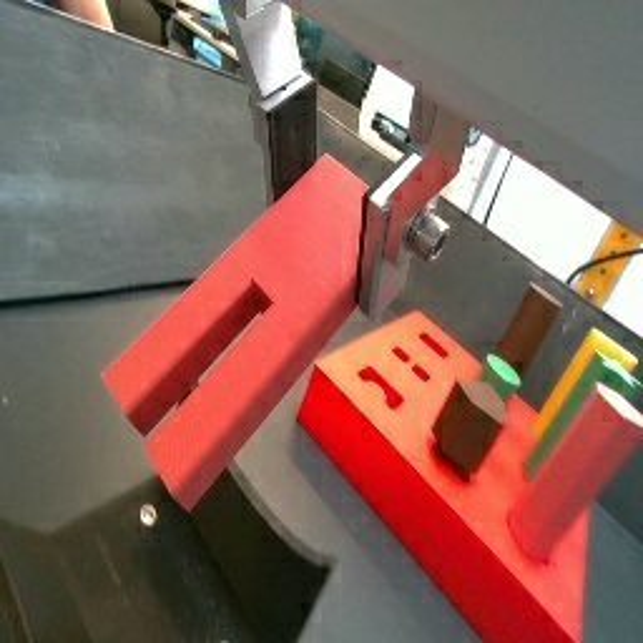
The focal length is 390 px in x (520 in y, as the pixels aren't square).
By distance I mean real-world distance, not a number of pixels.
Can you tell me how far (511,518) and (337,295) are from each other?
0.824 ft

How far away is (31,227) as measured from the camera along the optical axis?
1.070 feet

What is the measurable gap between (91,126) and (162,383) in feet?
1.154

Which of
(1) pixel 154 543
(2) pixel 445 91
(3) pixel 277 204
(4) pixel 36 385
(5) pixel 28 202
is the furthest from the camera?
(5) pixel 28 202

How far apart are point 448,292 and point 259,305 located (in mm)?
495

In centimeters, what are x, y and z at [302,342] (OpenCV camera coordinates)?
(-0.3, 0.5, 11.6)

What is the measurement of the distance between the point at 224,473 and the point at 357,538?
0.423 ft

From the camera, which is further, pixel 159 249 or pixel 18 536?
pixel 159 249

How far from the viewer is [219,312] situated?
0.120 metres

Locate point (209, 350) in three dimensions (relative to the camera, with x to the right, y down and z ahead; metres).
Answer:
(-0.033, 0.007, 0.122)

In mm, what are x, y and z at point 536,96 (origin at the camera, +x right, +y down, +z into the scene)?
(34, -26, 60)

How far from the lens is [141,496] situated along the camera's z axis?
0.243 metres

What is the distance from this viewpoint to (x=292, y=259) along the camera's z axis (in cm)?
12.7

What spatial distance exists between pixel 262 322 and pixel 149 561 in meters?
0.163

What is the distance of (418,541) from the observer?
11.91 inches

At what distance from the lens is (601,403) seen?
0.247 m

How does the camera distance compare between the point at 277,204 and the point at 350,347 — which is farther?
the point at 350,347

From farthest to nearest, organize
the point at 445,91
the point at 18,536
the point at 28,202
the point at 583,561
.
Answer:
the point at 28,202 > the point at 583,561 > the point at 18,536 > the point at 445,91

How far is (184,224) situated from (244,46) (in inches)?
13.47

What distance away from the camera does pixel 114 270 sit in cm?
37.2

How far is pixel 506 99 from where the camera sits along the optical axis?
63 millimetres

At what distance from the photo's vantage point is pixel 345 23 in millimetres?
83
